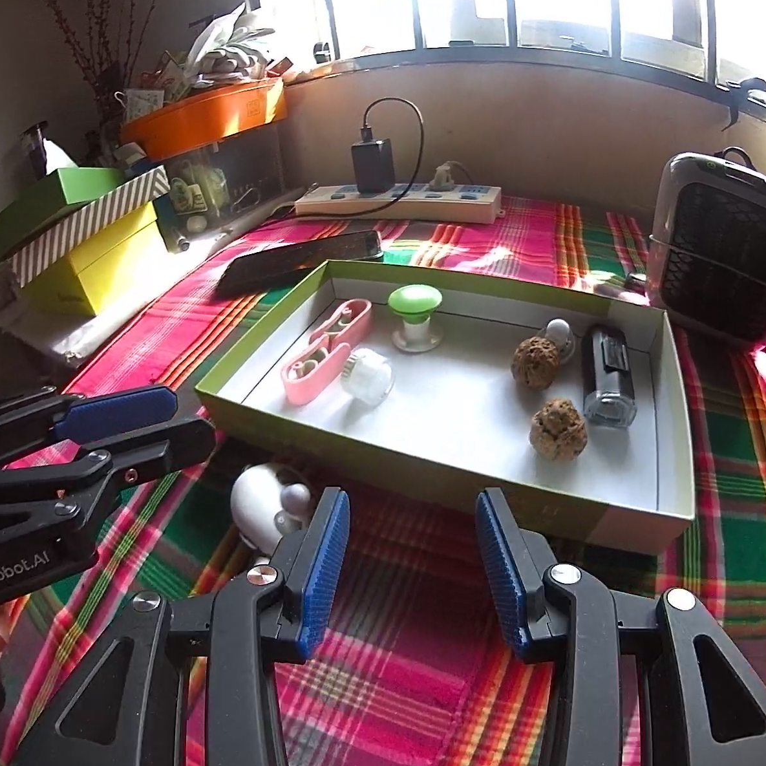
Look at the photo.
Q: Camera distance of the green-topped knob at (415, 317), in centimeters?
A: 24.0 centimeters
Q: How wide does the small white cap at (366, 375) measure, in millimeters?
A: 27 millimeters
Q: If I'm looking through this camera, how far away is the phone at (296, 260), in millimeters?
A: 348 millimeters
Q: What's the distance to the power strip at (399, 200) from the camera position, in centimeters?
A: 41.7 centimeters
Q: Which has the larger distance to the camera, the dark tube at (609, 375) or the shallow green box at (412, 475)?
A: the dark tube
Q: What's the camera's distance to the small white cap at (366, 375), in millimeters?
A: 205 millimeters
